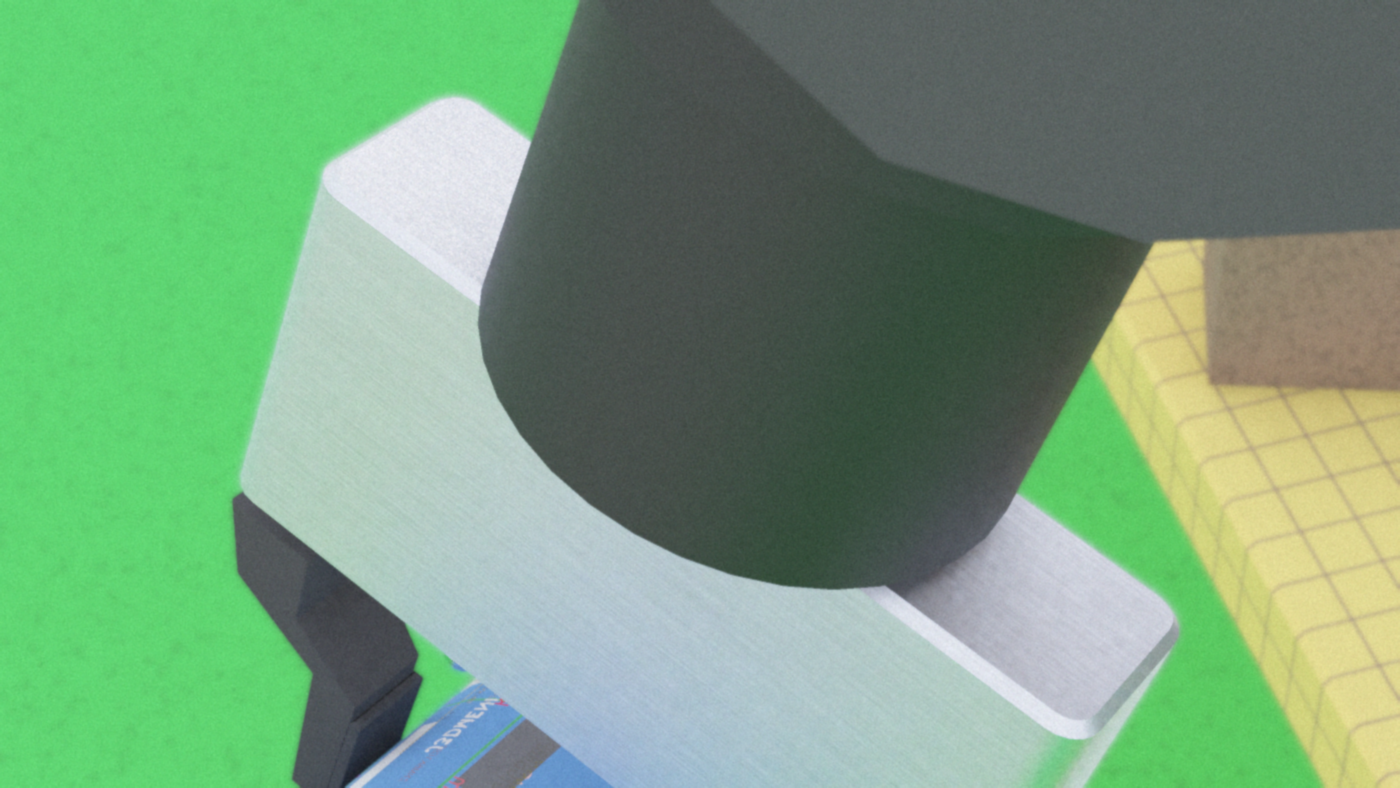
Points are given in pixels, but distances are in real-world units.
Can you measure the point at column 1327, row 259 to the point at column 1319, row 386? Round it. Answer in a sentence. It comes to 4 centimeters.
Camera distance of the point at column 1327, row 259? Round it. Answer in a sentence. That's 64 centimeters.
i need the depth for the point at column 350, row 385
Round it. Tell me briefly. About 34 centimeters from the camera.
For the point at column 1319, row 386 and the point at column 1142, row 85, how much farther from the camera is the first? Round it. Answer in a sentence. The point at column 1319, row 386 is farther by 45 centimeters.
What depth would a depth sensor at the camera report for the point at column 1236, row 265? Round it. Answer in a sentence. The depth is 64 centimeters.
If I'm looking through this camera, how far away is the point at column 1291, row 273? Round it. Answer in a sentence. It's about 65 centimeters away.
